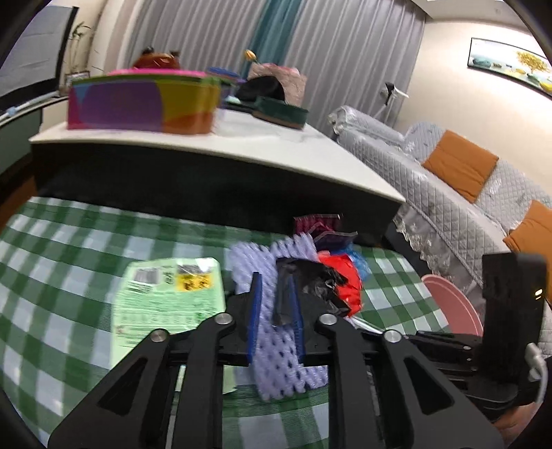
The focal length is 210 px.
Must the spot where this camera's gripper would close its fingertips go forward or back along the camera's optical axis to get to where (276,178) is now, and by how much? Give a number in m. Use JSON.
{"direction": "forward", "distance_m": 0.104}

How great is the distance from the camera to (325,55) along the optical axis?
1537 mm

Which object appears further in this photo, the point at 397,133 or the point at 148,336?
the point at 397,133

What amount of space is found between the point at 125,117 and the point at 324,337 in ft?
0.966

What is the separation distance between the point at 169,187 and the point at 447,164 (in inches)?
62.17

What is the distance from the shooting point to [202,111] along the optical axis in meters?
0.216

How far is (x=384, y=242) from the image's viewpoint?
99.6cm

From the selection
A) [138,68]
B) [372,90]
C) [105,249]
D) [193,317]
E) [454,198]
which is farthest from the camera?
[372,90]

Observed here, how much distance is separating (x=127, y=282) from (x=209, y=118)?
0.685 feet

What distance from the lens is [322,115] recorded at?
6.336 feet

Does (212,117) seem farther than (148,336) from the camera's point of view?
Yes

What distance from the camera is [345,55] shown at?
1.536 metres

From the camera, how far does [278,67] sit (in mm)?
614

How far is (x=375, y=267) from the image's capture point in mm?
298

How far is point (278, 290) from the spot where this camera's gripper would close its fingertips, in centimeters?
2.7

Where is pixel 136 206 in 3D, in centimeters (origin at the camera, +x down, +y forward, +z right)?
(-2.3, 22.6, -17.6)

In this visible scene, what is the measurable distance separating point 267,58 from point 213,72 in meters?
1.332

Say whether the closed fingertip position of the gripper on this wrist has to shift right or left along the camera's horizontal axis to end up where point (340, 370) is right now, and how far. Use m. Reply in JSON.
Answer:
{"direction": "right", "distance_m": 0.019}

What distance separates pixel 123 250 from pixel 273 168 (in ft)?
0.625

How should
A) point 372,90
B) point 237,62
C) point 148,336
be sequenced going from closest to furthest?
point 148,336 < point 237,62 < point 372,90

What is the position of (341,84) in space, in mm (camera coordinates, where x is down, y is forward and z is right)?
(-1420, 1736, 663)

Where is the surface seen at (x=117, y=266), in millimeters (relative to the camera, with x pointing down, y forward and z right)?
(42, 168, -161)

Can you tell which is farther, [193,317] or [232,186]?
[232,186]

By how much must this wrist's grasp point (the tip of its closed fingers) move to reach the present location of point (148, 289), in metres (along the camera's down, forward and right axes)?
(0.021, 0.025, -0.111)

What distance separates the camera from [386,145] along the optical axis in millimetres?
1357

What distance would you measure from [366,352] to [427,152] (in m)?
1.862

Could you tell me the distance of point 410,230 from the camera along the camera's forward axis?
0.787 metres
